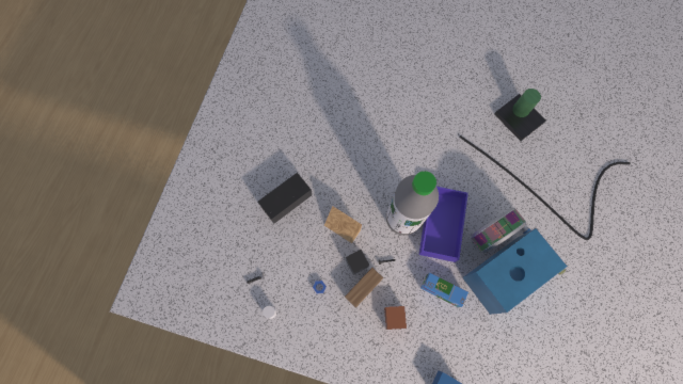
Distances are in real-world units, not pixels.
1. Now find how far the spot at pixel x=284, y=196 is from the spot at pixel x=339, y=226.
105 mm.
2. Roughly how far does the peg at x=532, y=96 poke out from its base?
51 mm.
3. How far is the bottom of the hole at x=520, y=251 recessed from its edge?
13 mm.
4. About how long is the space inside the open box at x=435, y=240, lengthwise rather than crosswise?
111 mm.
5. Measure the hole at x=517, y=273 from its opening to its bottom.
11 mm.
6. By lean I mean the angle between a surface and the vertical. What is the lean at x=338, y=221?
31°.
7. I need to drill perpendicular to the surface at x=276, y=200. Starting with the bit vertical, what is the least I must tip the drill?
0°.
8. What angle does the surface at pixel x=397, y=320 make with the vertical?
90°.
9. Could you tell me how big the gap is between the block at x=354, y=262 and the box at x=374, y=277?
6 mm.
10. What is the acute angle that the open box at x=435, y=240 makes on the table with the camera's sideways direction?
78°.
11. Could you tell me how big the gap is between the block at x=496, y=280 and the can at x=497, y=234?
11 mm.
